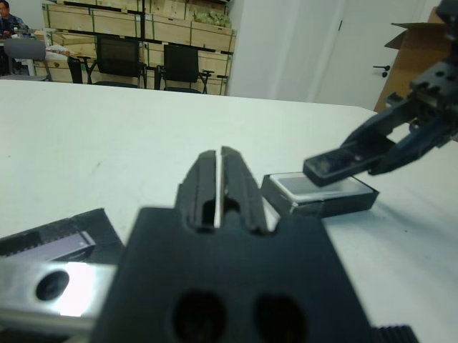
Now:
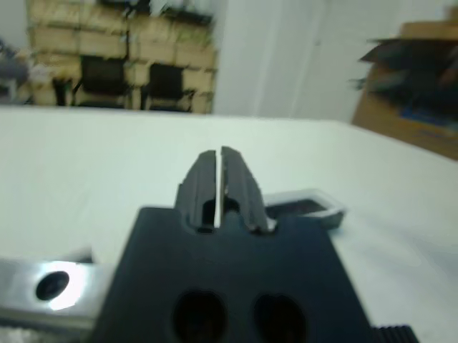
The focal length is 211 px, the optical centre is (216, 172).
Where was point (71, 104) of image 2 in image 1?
[87, 83]
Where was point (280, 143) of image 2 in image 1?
[299, 125]
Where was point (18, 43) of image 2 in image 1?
[35, 20]
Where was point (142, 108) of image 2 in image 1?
[156, 88]
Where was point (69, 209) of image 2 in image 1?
[81, 177]
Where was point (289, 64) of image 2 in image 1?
[310, 46]
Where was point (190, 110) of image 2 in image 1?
[205, 92]
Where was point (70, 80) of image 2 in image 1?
[85, 60]
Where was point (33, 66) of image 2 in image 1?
[49, 44]
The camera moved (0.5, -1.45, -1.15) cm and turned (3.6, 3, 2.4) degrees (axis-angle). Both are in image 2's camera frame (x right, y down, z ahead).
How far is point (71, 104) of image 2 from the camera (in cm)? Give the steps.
Match in image 1: (87, 83)
Lens distortion: small
Corrected for the turn = (87, 83) rotated by (-3.6, -3, -2.4) degrees = (71, 101)
Parallax in y = 101 - 104 = -3 px, too small to triangulate
Depth by eye ≈ 198.1 cm
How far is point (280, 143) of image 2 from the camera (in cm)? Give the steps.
Match in image 1: (299, 125)
Lens distortion: small
Corrected for the turn = (299, 125) rotated by (-3.6, -3, -2.4) degrees = (284, 136)
Parallax in y = 136 - 143 = -7 px, too small to triangulate
Depth by eye ≈ 50.4 cm
